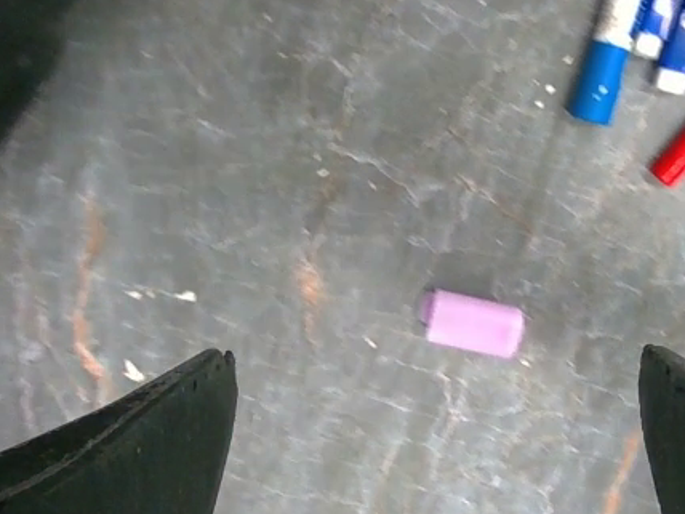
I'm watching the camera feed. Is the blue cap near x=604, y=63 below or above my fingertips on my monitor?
Above
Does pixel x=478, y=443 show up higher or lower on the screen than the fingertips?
Lower
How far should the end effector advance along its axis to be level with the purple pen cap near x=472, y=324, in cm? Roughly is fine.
9 centimeters
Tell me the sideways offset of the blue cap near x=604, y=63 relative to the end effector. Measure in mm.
66 millimeters to the right
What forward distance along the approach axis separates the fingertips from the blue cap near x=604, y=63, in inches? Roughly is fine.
6 inches
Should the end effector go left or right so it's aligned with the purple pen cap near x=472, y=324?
Right
